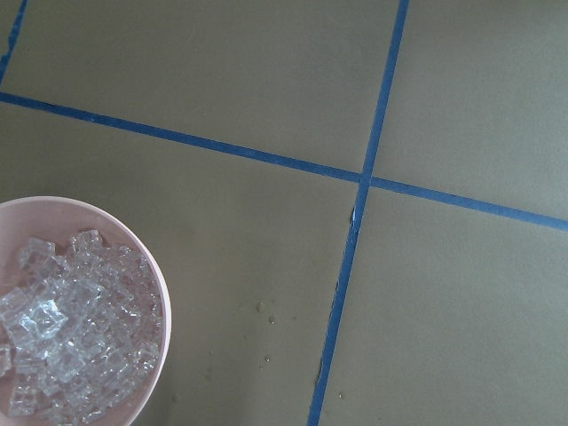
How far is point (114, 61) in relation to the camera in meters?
0.437

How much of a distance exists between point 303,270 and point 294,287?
0.020 metres

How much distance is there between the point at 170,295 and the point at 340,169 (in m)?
0.211

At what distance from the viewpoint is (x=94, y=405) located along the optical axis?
0.346 meters

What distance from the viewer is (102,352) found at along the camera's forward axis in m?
0.352

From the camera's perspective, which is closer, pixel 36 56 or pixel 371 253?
pixel 371 253

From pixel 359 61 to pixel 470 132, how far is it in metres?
0.137

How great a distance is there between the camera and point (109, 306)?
36.3 centimetres

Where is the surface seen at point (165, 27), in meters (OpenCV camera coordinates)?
(-0.129, -0.198, 0.442)

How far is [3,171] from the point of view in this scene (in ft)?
1.379

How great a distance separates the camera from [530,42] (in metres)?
0.438

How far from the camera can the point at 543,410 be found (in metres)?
0.386

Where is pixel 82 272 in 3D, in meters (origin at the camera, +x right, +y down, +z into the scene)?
(-0.182, 0.054, 0.367)

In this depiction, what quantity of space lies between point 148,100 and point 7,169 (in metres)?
0.161

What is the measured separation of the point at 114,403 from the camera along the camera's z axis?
346 millimetres

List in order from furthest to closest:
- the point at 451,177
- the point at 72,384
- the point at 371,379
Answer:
the point at 451,177, the point at 371,379, the point at 72,384

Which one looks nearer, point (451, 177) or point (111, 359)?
point (111, 359)

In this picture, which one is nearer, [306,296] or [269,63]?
[306,296]

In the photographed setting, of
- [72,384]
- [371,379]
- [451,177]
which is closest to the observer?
[72,384]

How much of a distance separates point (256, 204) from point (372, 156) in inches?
5.03

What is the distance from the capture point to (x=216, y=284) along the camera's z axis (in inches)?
15.87

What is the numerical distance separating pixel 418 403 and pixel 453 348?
62 millimetres

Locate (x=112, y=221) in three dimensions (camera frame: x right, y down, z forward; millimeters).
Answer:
(-135, 8, 321)
